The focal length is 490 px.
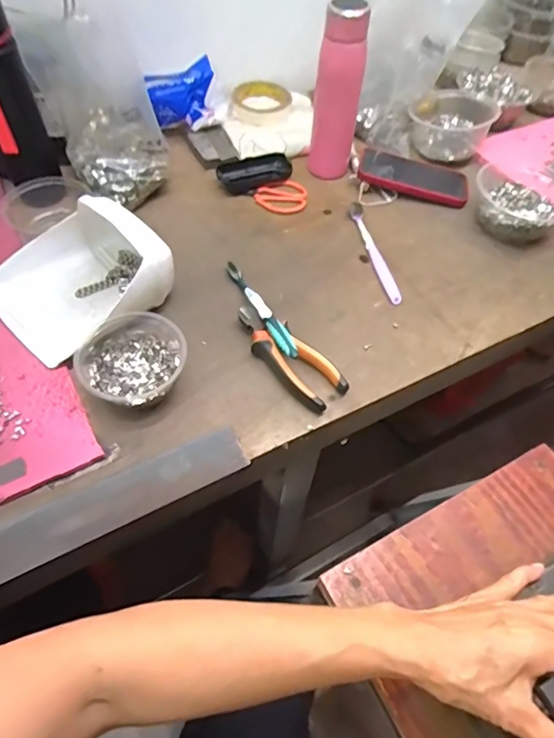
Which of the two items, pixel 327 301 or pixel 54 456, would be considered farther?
pixel 327 301

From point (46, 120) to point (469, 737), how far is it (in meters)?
0.81

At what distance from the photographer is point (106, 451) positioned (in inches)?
18.91

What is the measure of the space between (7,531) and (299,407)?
295 mm

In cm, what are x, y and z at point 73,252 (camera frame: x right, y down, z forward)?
(-24.6, -14.1, 59.5)

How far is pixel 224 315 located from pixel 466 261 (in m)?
0.34

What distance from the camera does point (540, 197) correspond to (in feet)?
2.24

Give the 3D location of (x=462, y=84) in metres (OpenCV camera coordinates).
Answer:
(0.317, -0.486, 0.841)

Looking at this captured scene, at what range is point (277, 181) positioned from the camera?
28.78 inches

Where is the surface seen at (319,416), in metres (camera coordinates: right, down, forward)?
(0.045, 0.050, 0.521)

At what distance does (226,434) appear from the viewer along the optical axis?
49.7cm

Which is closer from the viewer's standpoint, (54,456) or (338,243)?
(54,456)

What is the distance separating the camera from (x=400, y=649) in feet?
1.06

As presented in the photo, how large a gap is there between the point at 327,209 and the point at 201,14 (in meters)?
0.35

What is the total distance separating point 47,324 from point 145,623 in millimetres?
405

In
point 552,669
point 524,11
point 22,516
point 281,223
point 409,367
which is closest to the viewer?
point 552,669

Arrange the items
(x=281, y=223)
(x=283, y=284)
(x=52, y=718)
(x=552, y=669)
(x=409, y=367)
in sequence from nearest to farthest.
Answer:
1. (x=52, y=718)
2. (x=552, y=669)
3. (x=409, y=367)
4. (x=283, y=284)
5. (x=281, y=223)

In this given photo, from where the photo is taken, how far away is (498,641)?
32.0 centimetres

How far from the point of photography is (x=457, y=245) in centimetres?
68.3

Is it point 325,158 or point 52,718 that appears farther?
point 325,158

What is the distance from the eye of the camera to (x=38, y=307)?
1.937 ft

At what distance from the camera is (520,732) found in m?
0.30

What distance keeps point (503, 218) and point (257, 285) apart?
13.79 inches
